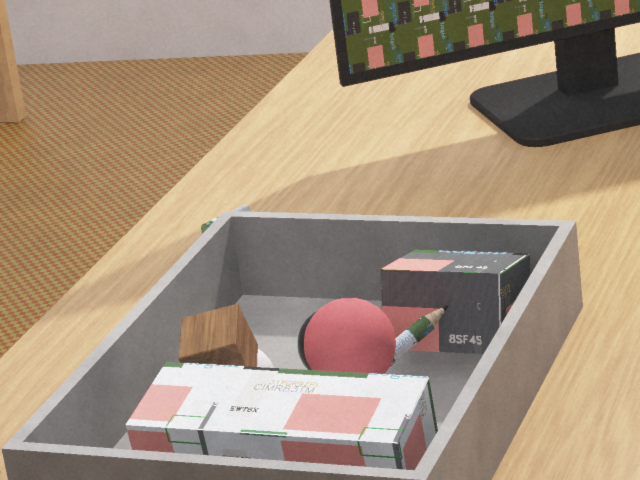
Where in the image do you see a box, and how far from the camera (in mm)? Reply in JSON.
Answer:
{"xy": [286, 415], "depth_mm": 1423}

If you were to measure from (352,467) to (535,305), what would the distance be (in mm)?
266

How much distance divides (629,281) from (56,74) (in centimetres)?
295.1

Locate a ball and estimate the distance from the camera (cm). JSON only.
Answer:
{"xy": [350, 338], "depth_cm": 150.5}

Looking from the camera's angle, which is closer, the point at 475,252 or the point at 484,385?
the point at 484,385

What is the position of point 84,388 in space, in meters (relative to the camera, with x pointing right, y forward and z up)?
(-0.168, 1.517, -0.106)

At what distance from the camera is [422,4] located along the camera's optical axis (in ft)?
6.61

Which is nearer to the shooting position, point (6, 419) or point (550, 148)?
point (6, 419)

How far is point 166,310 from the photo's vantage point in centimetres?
164.2

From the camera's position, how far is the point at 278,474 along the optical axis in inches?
53.50

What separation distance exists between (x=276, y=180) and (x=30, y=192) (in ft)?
6.41

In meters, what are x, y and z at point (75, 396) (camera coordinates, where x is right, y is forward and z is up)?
(-0.173, 1.504, -0.111)

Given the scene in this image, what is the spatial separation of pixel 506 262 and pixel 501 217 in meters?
0.27

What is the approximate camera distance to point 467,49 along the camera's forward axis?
2.04 m

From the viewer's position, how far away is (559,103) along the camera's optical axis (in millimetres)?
2090

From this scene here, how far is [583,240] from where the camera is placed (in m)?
1.81

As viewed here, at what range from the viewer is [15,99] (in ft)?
13.95

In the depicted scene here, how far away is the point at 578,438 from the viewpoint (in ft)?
4.92
